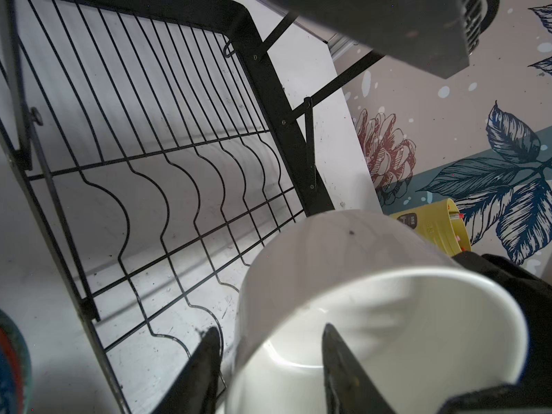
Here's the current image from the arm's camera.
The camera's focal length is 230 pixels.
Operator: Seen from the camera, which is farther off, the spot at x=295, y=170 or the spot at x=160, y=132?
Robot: The spot at x=295, y=170
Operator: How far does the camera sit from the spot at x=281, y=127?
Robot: 34.3 cm
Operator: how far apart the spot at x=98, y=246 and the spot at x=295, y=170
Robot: 25.2 cm
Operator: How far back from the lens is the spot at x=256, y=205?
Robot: 31.6 cm
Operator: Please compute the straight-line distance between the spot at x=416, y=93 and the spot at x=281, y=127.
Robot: 44.9 cm
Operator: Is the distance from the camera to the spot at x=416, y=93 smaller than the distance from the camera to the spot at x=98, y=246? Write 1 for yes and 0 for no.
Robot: 0
